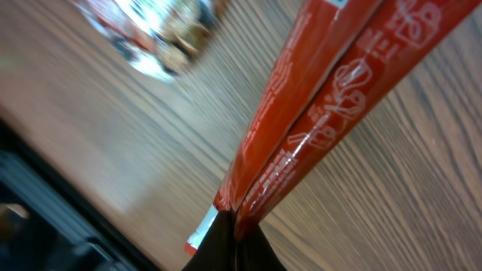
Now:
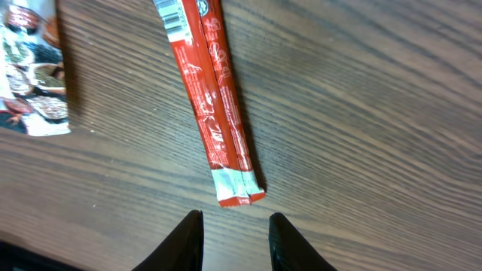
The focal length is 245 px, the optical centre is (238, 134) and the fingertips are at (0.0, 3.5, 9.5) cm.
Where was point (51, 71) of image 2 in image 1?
[199, 33]
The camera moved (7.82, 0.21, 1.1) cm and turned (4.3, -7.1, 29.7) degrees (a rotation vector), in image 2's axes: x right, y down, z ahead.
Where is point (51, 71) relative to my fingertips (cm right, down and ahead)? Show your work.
Match in image 1: (199, 33)
Lens distortion: small
Corrected for the turn = (199, 33) rotated by (-4.3, 7.1, -29.7) degrees = (191, 78)
Parallax in x = 191 - 51 = 140 px
Pixels from centre = 191 - 238 = -47 px
Depth = (focal length * move right - pixels from centre * move ahead) / parallax = (245 * 7.82 - (-47) * 1.1) / 140 = (1915.9 - (-51.7)) / 140 = 1967.6 / 140 = 14.1 cm
Right of the camera = (x - centre x) * depth / focal length = (51 - 238) * 14.1 / 245 = -10.8 cm
Down from the camera = (y - centre y) * depth / focal length = (71 - 134) * 14.1 / 245 = -3.6 cm
From the fingertips = (right, down, depth) - fingertips = (-10.8, -3.6, 14.1) - (0.0, 3.5, 9.5) = (-10.8, -7.1, 4.6) cm
Between the fingers? no
